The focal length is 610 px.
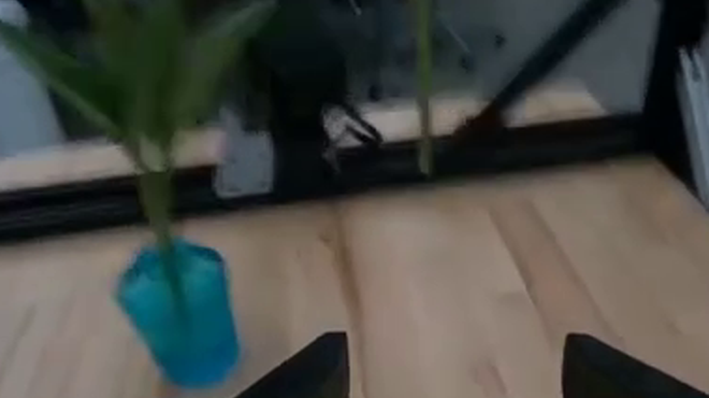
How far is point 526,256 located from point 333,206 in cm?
19.1

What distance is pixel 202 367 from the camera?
1.347ft

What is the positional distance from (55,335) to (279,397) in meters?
0.460

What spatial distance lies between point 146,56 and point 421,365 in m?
0.260

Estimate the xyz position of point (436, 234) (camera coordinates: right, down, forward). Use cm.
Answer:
(7.4, 3.2, 53.4)

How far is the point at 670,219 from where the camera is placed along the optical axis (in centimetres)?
51.9

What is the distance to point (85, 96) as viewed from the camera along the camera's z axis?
0.279m

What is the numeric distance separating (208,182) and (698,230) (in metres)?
0.458

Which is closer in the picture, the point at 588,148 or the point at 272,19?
the point at 272,19

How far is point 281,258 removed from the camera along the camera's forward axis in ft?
1.728

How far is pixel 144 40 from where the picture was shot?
0.876 feet

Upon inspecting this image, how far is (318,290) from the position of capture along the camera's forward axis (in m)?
0.486

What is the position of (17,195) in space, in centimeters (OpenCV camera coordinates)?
(-32.7, -0.2, 62.4)

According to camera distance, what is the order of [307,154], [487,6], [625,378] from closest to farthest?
[625,378], [307,154], [487,6]

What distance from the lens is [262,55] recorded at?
20.19 inches

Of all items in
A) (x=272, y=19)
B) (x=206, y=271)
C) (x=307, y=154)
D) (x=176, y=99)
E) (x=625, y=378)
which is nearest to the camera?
(x=625, y=378)

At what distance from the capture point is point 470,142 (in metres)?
0.605

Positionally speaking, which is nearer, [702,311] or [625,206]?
[702,311]

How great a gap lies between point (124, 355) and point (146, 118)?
0.758ft

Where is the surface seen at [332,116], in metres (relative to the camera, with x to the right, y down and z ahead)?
(-0.020, -0.076, 0.581)

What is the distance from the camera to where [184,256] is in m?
0.394

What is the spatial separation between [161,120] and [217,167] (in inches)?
13.38

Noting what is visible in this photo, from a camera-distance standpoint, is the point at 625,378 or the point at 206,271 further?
the point at 206,271
